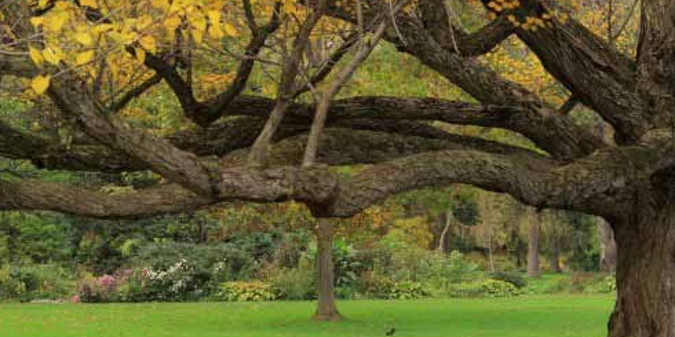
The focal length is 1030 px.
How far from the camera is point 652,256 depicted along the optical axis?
34.0ft

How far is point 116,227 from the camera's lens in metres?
36.1

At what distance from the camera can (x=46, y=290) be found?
103ft

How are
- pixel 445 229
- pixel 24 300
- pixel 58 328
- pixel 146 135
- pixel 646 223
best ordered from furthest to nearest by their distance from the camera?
pixel 445 229 → pixel 24 300 → pixel 58 328 → pixel 646 223 → pixel 146 135

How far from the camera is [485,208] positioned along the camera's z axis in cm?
4334

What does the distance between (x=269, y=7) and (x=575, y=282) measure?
2617 centimetres

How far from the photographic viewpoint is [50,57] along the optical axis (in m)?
4.85

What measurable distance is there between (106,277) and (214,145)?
838 inches

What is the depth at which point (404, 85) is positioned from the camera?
20181mm

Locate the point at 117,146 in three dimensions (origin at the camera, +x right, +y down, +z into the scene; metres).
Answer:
(-1.57, -0.16, 7.28)

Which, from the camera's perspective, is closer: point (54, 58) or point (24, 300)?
point (54, 58)

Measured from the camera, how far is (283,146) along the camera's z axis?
1028 centimetres

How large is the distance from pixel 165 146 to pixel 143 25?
143cm

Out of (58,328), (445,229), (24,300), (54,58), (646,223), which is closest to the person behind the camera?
(54,58)

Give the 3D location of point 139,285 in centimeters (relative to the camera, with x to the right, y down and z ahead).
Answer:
(-582, 345, 3009)

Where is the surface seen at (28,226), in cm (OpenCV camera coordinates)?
(-1067, 201, 3499)

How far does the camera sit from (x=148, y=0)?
7255 millimetres

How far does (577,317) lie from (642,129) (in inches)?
593

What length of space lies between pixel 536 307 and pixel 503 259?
22422 millimetres

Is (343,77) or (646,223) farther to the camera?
(646,223)

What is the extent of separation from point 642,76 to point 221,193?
5.10 metres

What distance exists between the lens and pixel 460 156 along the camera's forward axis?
912 centimetres

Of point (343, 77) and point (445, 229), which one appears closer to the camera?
point (343, 77)
